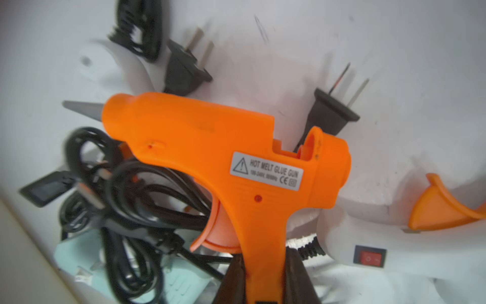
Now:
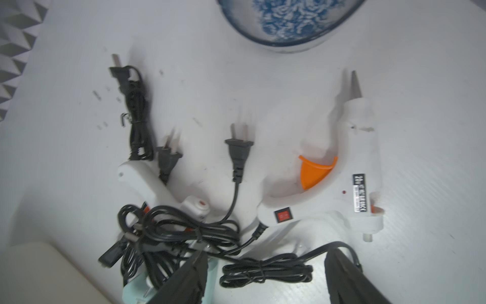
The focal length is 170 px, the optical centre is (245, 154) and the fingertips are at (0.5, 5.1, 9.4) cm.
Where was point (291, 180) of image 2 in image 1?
[383, 200]
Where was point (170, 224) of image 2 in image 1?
[163, 194]
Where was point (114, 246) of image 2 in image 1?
[50, 177]
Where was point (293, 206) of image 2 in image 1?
[394, 252]
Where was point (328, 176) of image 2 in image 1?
[471, 227]
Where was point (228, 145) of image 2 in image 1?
[315, 101]
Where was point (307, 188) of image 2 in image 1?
[420, 229]
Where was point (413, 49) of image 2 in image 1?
out of view
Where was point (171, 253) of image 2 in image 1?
[154, 246]
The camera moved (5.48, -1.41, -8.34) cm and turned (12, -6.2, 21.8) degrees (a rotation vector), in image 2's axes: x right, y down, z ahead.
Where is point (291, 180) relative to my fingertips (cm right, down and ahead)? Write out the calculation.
Same point in image 1: (383, 200)
Lens distortion: small
Without the rotation = (383, 200) rotated by (-12, 6.2, -21.8) degrees = (441, 178)
Shift in x = 441 − 291 = 150 px
Pixels from centre = 441 − 245 = 196 px
Depth = (focal length × move right − pixels from centre × move ahead) ÷ shift = (170 × 5.48 − 196 × (-8.34)) ÷ 150 = (931.6 − (-1634.64)) ÷ 150 = 2566.24 ÷ 150 = 17.1 cm
Right of the camera = (x − centre x) × depth ÷ focal length = (291 − 245) × 17.1 ÷ 170 = 4.6 cm
Down from the camera = (y − centre y) × depth ÷ focal length = (180 − 154) × 17.1 ÷ 170 = 2.6 cm
From the fingertips = (right, down, depth) − fingertips = (4.6, 2.6, 17.1) − (0.5, 5.1, 9.4) = (4.1, -2.5, 7.7) cm
Would the fingertips close on that exact spot? no
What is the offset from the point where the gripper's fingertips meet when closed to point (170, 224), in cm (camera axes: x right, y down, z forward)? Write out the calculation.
Same point in image 1: (163, 194)
Lens distortion: small
Without the rotation = (163, 194) rotated by (-12, 6.2, -21.8) degrees = (206, 257)
Shift in x = 206 − 170 = 36 px
Pixels from centre = 206 − 245 = -39 px
Depth = (focal length × move right − pixels from centre × move ahead) ÷ shift = (170 × 5.48 − (-39) × (-8.34)) ÷ 36 = (931.6 − 325.26) ÷ 36 = 606.34 ÷ 36 = 16.8 cm
Right of the camera ≈ -7.5 cm
Down from the camera ≈ 6.5 cm
From the fingertips = (right, down, depth) − fingertips = (-7.5, 6.5, 16.8) − (0.5, 5.1, 9.4) = (-8.0, 1.4, 7.4) cm
Would the fingertips close on that exact spot? no
